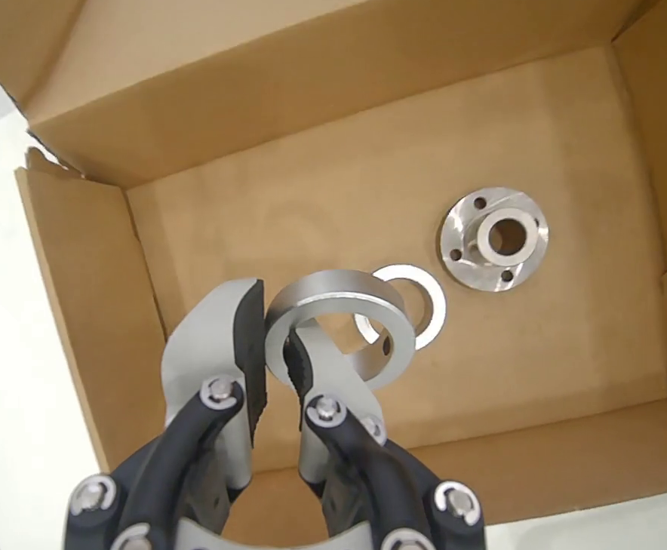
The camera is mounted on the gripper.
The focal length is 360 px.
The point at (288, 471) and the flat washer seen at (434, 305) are 136 millimetres apart.
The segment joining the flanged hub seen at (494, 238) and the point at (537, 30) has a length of 102 millimetres.
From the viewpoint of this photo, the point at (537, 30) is 198 millimetres away.
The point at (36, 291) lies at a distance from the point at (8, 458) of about 135 millimetres.
